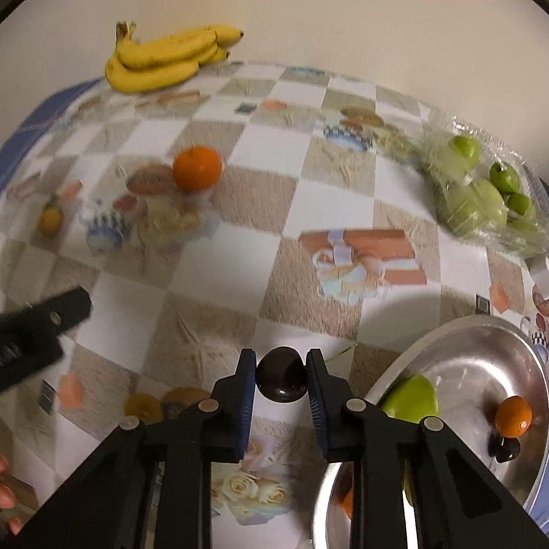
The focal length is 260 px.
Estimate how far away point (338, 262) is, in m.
0.18
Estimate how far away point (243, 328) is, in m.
0.17
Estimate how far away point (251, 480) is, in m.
0.13
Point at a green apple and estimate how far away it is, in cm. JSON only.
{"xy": [412, 399], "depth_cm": 12.6}
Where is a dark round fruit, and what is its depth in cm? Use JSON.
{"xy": [281, 375], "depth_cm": 11.5}
